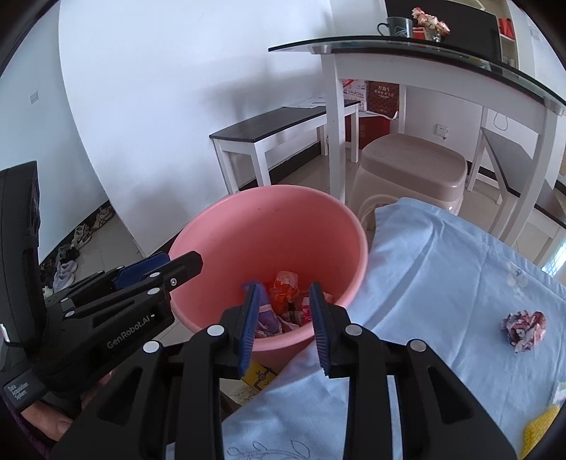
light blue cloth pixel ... (442, 283)
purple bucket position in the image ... Not in view.
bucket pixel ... (268, 226)
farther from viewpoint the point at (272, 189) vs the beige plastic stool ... The beige plastic stool.
